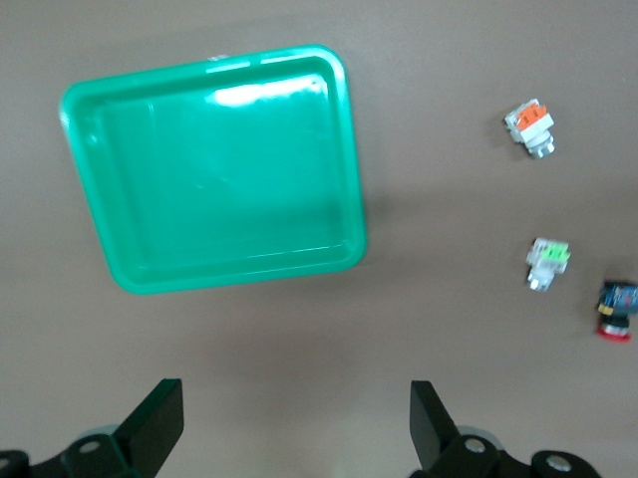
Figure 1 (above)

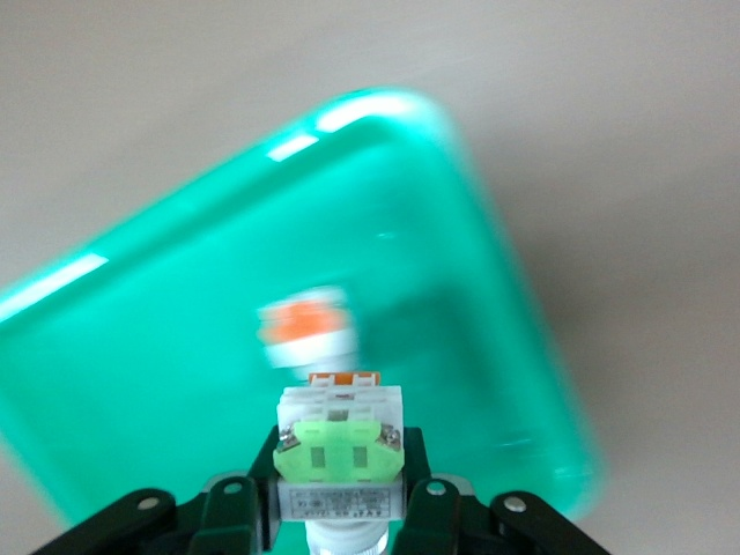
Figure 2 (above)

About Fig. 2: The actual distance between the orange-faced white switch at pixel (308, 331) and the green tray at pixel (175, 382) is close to 5 inches.
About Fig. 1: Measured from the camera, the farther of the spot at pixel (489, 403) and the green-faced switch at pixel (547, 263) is the spot at pixel (489, 403).
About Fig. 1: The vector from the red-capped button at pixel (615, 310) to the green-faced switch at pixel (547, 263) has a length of 5 inches.
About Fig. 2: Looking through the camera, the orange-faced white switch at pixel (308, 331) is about 9 inches away.
